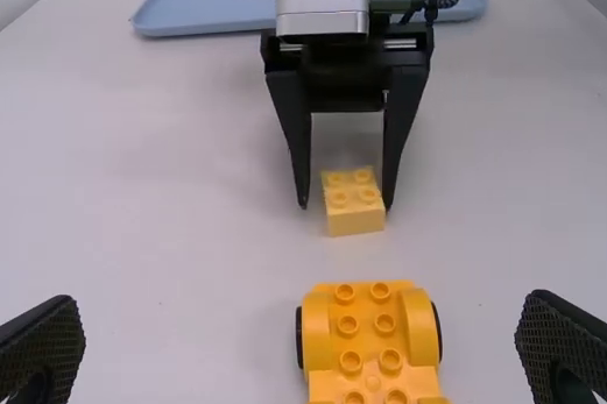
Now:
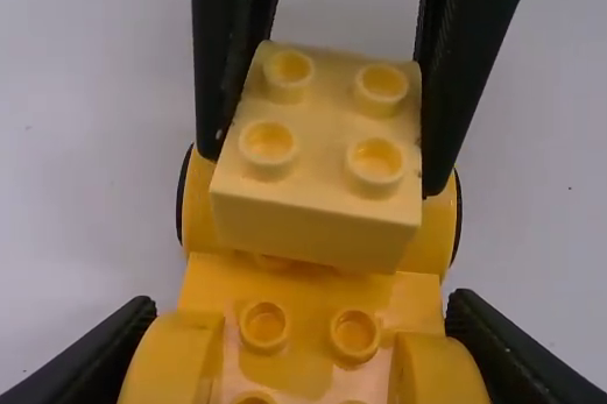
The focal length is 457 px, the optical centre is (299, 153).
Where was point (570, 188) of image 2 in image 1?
[483, 303]
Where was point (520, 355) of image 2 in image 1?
on the gripper
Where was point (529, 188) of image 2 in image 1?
[458, 307]
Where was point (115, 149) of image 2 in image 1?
[214, 311]
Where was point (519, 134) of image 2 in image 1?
[451, 271]
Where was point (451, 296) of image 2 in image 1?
on the gripper
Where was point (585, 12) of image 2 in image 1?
[494, 172]
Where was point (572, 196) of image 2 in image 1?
[484, 309]
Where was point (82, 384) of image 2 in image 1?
on the gripper
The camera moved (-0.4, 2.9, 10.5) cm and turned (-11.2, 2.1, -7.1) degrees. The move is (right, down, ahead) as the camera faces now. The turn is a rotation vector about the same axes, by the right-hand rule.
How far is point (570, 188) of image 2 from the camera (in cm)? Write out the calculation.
Match in image 1: (483, 303)
Lens distortion: small
Without the rotation = (483, 303) rotated by (11.2, -2.1, 7.1) degrees = (442, 227)
Shift in x = 442 - 570 = -128 px
Pixels from centre = 442 - 299 = 143 px
Depth = (focal length * move right - pixels from centre * move ahead) / shift = (457 * (-0.4) - 143 * 10.5) / (-128) = (-182.8 - 1501.5) / (-128) = -1684.3 / (-128) = 13.2 cm
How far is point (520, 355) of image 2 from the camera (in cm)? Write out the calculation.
Match in image 1: it moves with the camera, so can't triangulate
Depth by eye ~ 6.5 cm
